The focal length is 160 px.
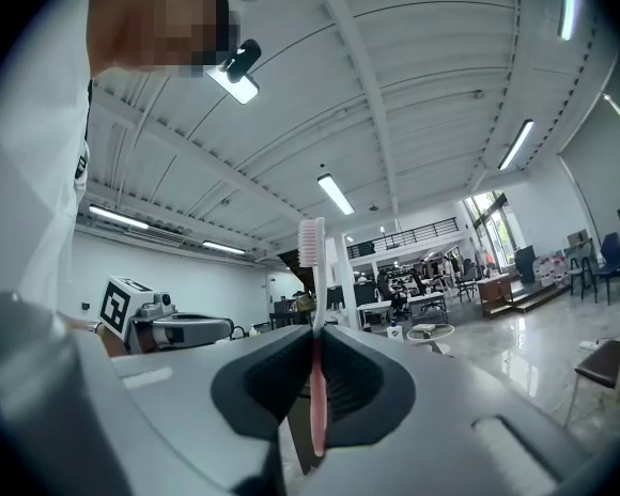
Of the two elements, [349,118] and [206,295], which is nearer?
[349,118]

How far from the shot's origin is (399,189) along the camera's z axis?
288.7 centimetres

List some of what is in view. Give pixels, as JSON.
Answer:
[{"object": "toothbrush", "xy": [312, 247]}]

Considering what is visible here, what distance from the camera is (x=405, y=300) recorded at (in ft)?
11.07

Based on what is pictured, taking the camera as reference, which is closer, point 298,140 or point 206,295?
point 298,140

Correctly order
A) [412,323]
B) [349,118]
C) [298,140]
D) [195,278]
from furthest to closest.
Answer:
[195,278]
[412,323]
[298,140]
[349,118]

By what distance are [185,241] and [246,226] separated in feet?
6.58

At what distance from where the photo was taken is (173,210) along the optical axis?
2.60 m

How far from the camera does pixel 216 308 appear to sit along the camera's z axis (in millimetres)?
4456

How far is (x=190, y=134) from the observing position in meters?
1.37

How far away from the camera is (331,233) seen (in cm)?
417.8

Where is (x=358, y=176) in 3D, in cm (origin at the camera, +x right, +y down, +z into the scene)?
(79.8, -118.5, 248.5)

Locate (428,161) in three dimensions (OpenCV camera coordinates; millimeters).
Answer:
(1958, -1452, 2126)

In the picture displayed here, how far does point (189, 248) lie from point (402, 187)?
18.253ft

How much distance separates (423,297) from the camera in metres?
2.68

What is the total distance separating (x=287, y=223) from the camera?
3.87 meters

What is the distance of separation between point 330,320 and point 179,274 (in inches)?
165.20

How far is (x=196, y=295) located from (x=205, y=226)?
2.22 metres
